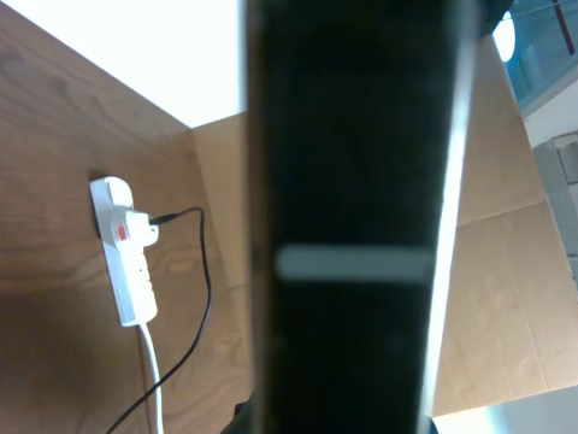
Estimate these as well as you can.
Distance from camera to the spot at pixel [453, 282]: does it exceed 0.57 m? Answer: yes
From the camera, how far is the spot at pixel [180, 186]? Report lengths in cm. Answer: ~87.1 cm
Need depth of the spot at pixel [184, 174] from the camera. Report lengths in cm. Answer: ~90.9 cm
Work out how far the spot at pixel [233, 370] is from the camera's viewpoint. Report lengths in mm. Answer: ~878 mm
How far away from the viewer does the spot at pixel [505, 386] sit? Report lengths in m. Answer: ~0.820 m
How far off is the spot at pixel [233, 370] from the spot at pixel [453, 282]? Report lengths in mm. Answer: ~531 mm
